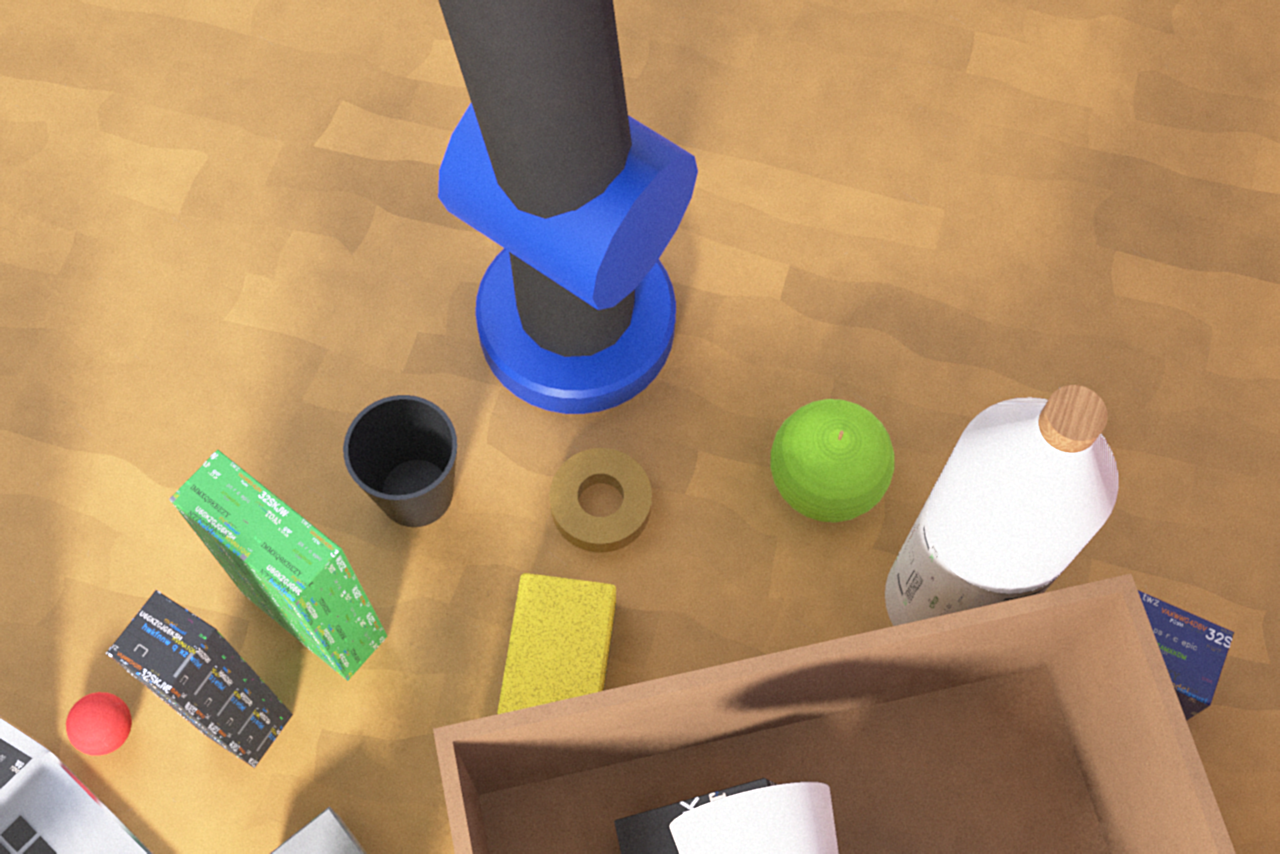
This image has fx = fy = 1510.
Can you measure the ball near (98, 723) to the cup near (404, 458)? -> 26.2 centimetres
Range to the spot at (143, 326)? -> 109.9 centimetres
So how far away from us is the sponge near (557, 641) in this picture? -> 97.3 centimetres
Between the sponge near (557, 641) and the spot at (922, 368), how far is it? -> 33.7 centimetres
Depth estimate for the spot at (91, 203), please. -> 114.0 centimetres
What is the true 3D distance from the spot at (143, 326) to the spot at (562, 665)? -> 40.7 centimetres
